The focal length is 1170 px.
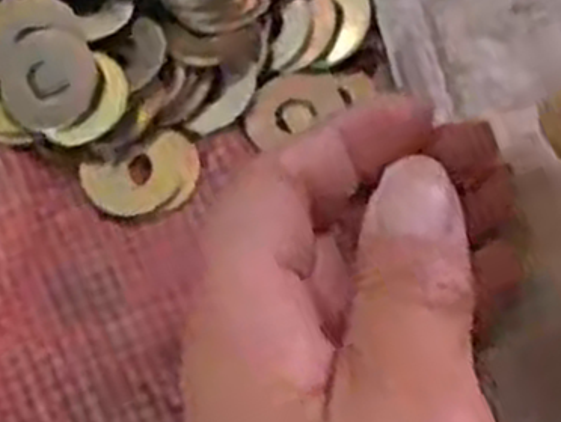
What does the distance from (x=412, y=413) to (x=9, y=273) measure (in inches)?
4.82

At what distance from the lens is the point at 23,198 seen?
281mm

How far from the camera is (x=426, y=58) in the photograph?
28.7cm

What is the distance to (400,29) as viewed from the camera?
290mm

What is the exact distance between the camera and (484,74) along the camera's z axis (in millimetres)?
289

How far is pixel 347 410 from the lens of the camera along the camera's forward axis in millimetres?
187

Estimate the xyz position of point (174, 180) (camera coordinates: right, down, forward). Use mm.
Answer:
(-26, -8, 286)

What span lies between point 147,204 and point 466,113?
3.15 inches

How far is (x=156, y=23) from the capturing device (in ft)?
0.961

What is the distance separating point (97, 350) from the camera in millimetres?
269

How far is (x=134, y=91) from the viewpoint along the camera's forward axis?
0.947ft

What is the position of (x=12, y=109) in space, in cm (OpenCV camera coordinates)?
(-6.6, -2.5, 28.6)

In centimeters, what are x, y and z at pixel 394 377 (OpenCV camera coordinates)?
(1.8, 2.7, 19.0)

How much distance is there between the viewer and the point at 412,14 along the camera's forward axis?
29.0 cm
